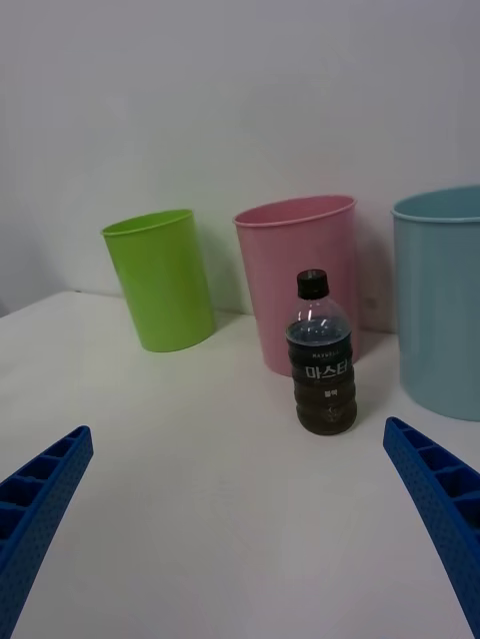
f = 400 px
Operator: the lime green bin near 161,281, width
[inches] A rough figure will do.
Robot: 6 inches
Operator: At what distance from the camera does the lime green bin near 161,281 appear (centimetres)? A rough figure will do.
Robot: 64 centimetres
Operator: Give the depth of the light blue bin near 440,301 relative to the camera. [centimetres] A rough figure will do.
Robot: 38 centimetres
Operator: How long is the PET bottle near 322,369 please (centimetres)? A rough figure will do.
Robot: 19 centimetres
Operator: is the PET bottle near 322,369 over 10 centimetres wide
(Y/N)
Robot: N
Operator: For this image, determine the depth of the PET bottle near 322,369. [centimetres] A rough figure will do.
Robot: 40 centimetres
